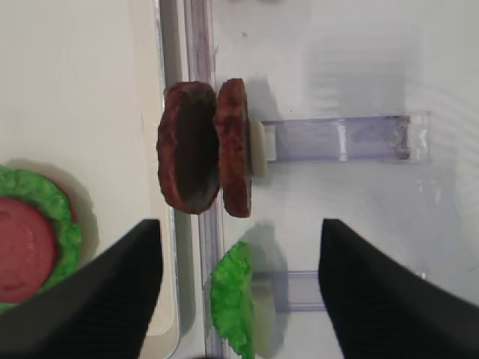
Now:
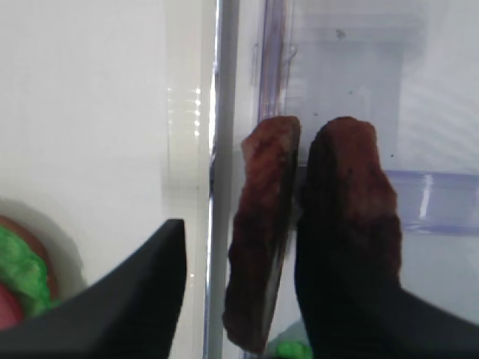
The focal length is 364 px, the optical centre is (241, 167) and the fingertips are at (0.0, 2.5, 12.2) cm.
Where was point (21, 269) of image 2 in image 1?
[51, 203]
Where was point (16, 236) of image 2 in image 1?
[48, 181]
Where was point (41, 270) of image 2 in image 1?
[64, 201]
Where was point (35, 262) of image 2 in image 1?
[60, 197]
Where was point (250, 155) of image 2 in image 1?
[166, 95]
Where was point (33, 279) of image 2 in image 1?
[59, 208]
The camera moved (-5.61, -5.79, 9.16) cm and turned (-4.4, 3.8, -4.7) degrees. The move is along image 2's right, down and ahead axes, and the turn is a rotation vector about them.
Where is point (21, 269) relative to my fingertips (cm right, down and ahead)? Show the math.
Match in image 1: (51, 203)
Lens distortion: small
With the camera's turn undone = (51, 203) rotated by (4.4, -3.8, 4.7) degrees = (19, 159)
Disparity in y = 159 - 269 = -110 px
Pixels from centre = 159 - 167 = -8 px
Depth = (focal length × move down - pixels from centre × move ahead) / disparity = (364 × (-5.79) - (-8) × 9.16) / (-110) = (-2107.56 - (-73.28)) / (-110) = -2034.28 / (-110) = 18.5 cm
Right of the camera = (x - centre x) × depth / focal length = (21 - 241) × 18.5 / 364 = -11.2 cm
Down from the camera = (y - centre y) × depth / focal length = (269 - 167) × 18.5 / 364 = 5.2 cm
From the fingertips = (right, down, depth) - fingertips = (-11.2, 5.2, 18.5) - (0.0, 2.5, 12.2) = (-11.2, 2.7, 6.3) cm
Would closing now pinch that exact spot? no
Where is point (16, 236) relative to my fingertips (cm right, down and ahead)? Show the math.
Match in image 1: (48, 181)
Lens distortion: small
With the camera's turn undone = (48, 181) rotated by (4.4, -3.8, 4.7) degrees = (16, 136)
Disparity in y = 136 - 236 = -100 px
Pixels from centre = 136 - 167 = -31 px
Depth = (focal length × move down - pixels from centre × move ahead) / disparity = (364 × (-5.79) - (-31) × 9.16) / (-100) = (-2107.56 - (-283.96)) / (-100) = -1823.6 / (-100) = 18.2 cm
Right of the camera = (x - centre x) × depth / focal length = (16 - 241) × 18.2 / 364 = -11.2 cm
Down from the camera = (y - centre y) × depth / focal length = (236 - 167) × 18.2 / 364 = 3.4 cm
From the fingertips = (right, down, depth) - fingertips = (-11.2, 3.4, 18.2) - (0.0, 2.5, 12.2) = (-11.2, 0.9, 6.0) cm
Would closing now pinch that exact spot? no
